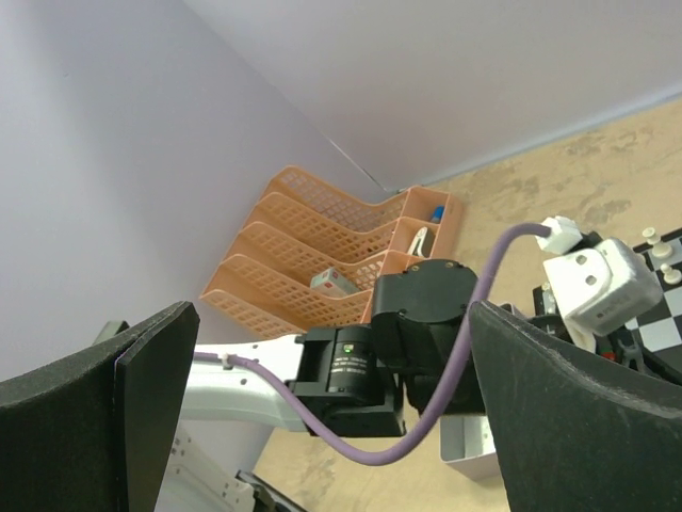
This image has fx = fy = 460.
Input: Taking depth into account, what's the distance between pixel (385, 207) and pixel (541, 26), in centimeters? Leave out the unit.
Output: 41.9
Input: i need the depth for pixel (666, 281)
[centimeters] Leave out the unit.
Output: 47.7
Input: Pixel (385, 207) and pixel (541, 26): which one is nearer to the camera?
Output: pixel (541, 26)
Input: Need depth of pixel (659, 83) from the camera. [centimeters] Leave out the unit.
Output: 67.8
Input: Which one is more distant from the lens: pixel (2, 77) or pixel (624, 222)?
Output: pixel (2, 77)
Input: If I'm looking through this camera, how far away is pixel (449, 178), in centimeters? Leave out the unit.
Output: 101.2
